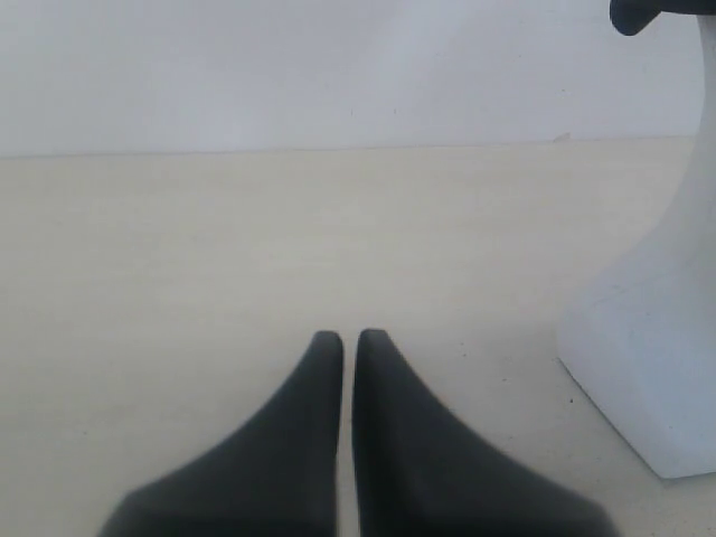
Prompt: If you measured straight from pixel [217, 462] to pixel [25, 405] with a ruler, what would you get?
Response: 0.350 m

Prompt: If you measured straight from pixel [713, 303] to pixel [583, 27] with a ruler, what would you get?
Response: 0.445 m

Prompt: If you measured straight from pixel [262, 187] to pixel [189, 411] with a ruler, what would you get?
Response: 0.307 m

